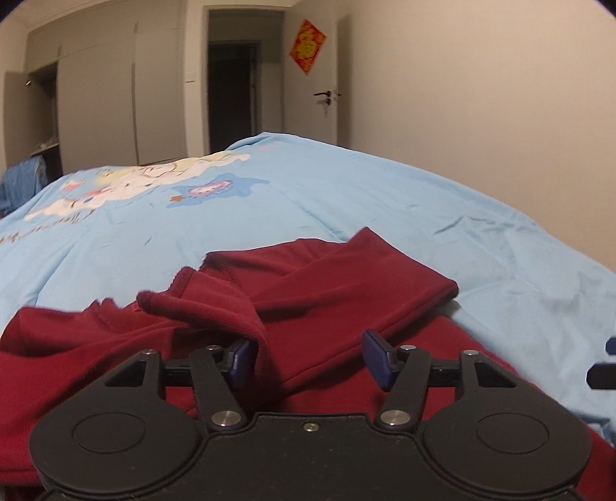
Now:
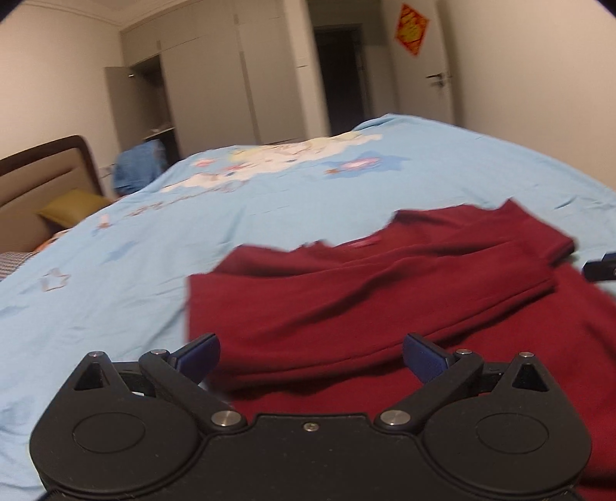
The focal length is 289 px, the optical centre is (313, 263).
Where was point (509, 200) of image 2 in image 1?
[362, 231]
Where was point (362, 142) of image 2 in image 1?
[227, 162]
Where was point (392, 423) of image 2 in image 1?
on the gripper
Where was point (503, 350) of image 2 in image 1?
hidden
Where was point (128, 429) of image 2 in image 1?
on the gripper
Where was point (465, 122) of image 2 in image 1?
[349, 140]
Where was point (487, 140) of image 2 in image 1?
[362, 157]
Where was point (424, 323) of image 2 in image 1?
hidden
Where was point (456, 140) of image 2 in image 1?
[326, 159]
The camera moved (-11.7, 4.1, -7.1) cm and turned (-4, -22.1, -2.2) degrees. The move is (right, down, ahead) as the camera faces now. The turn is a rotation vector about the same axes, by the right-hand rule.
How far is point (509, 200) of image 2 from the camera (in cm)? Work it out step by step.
In image 1: (362, 231)
Lens distortion: too large to triangulate
Depth by eye ≈ 37.2 cm
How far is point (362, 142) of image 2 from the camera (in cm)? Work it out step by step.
In image 1: (227, 162)
Lens distortion: too large to triangulate
Depth by eye ≈ 112.9 cm
